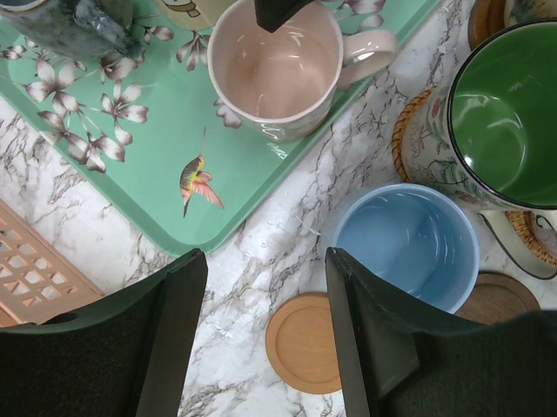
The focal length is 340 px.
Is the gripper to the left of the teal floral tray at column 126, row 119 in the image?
no
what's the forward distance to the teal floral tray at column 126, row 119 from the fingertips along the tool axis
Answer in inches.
7.7 in
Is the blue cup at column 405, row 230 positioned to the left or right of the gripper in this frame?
right
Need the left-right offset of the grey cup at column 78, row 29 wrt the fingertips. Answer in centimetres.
left: 15.0 cm
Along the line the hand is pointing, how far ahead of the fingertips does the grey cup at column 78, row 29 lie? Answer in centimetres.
20.0 cm
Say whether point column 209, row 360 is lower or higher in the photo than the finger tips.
lower
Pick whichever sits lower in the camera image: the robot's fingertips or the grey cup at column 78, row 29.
the robot's fingertips
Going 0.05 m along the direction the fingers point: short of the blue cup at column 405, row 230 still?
yes
